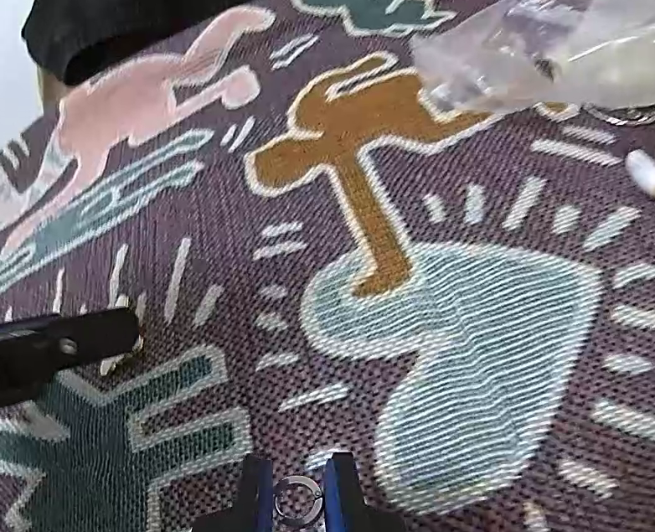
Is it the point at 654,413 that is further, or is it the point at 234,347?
the point at 234,347

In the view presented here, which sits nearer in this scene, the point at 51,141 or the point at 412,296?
the point at 412,296

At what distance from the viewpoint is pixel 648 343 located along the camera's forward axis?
149 millimetres

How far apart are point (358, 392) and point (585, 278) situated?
94 mm

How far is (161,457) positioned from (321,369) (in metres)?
0.072

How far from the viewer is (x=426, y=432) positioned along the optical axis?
157mm

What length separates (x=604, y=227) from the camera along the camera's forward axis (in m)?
0.184

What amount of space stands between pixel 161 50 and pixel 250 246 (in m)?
0.253

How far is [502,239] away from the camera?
0.644 ft

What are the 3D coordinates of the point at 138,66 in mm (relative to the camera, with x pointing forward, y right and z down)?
(394, -155, -173)

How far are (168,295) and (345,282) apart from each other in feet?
0.296

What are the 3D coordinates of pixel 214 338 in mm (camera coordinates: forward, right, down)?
(214, -48, 30)

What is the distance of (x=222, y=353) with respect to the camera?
0.207 m

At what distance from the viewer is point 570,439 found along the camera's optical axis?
139 mm

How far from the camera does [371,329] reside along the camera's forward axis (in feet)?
0.626

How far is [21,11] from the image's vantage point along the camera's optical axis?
1.288 m

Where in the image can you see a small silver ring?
(300, 501)

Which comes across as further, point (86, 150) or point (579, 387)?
point (86, 150)
